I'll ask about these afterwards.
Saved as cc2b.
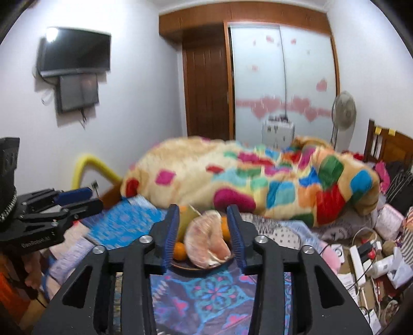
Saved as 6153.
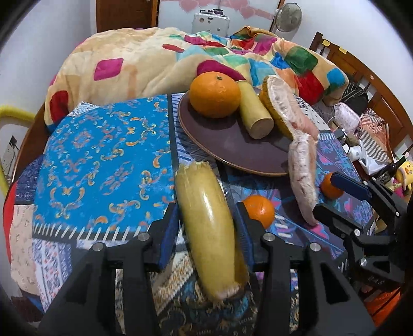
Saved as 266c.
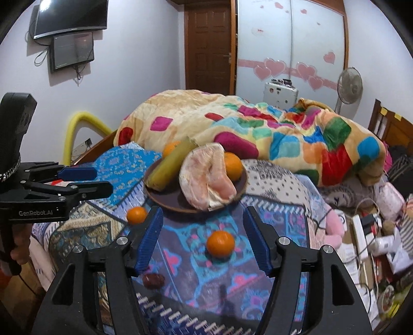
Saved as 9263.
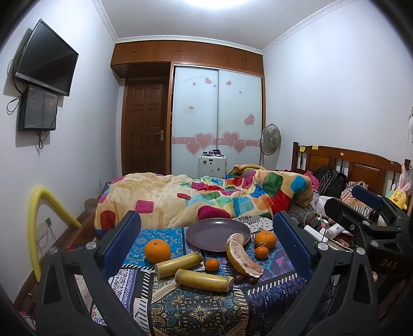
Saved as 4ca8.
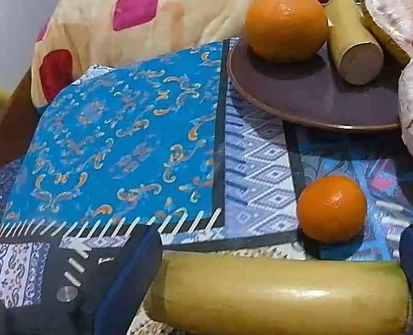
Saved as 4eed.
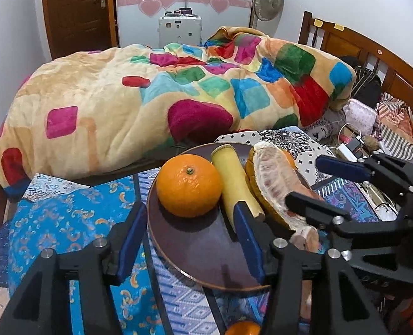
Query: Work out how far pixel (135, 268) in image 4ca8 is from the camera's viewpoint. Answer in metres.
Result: Approx. 0.09 metres
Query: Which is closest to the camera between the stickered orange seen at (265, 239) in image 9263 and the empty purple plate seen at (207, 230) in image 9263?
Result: The stickered orange
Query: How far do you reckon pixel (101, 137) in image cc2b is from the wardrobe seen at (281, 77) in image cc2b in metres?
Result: Approx. 2.16 metres
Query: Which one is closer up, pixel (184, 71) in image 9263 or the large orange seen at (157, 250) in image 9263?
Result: The large orange seen at (157, 250) in image 9263
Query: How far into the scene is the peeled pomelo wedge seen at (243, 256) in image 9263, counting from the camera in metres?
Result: Approx. 0.30 metres
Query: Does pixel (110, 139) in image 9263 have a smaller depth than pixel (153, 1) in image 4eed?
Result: No
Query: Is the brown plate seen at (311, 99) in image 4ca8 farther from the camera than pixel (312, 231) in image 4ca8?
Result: Yes
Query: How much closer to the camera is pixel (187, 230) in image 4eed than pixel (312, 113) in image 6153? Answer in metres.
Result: 0.08 metres
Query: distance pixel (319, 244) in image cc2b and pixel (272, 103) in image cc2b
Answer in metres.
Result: Approx. 1.83 metres
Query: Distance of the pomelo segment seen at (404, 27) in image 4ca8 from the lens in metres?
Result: Approx. 0.16 metres
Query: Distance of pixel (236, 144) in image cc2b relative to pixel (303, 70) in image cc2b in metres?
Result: Approx. 1.53 metres
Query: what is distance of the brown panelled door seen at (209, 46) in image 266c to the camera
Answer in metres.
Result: Approx. 2.02 metres
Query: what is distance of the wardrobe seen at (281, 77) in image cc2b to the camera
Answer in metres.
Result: Approx. 1.58 metres
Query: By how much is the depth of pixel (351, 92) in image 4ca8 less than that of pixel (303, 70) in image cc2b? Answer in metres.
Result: 1.21 metres
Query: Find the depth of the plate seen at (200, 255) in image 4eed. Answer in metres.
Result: Approx. 0.17 metres
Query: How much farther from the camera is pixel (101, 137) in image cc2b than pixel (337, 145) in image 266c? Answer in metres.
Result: 0.81 metres
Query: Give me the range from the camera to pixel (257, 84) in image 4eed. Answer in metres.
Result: Approx. 0.53 metres
